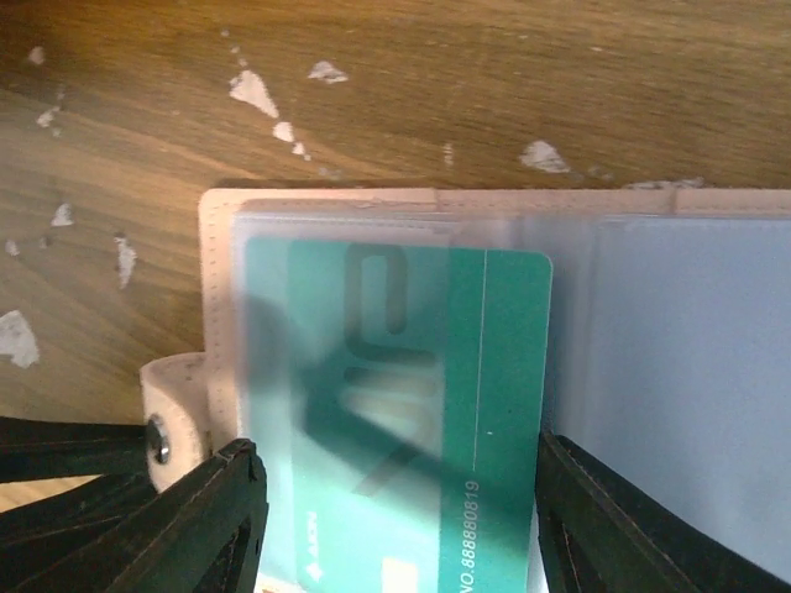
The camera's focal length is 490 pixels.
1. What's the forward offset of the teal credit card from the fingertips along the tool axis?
Close to 1.0 centimetres.
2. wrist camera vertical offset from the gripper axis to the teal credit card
Around 1.3 centimetres up, I think.
